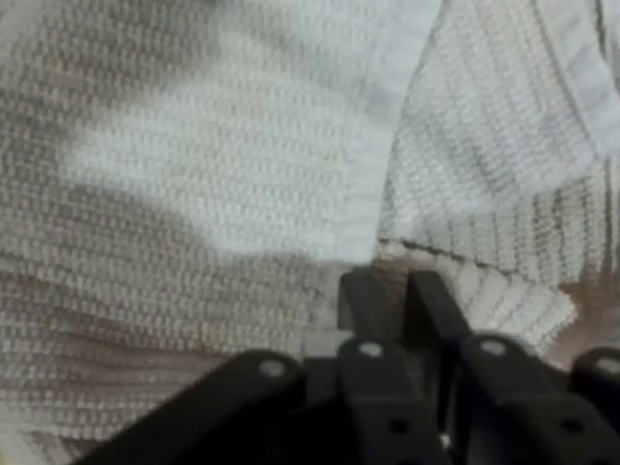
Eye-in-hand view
Looking at this photo, what's the depth of the towel at (171, 196)? Report lengths in cm.
~17.9cm
the depth at the point at (325, 384)? Report lengths in cm.
~12.5cm
Is the point at (577, 237) further away from the camera than the point at (130, 110)? Reply YES or NO.
YES
How far does the camera sit from the point at (212, 363)? Report lengths in cm.
~19.0cm
how far is the towel at (171, 196) from the point at (212, 363) in real life
Report lengths in cm.
~4.7cm
depth from camera for the point at (221, 62)
Report lengths in cm.
~17.6cm
Please tell me the depth of the point at (563, 233) as seen from the camera. Report lengths in cm.
~19.9cm
Please estimate how far the point at (221, 62) lies from the point at (577, 237). Report lengths in cm.
~10.8cm
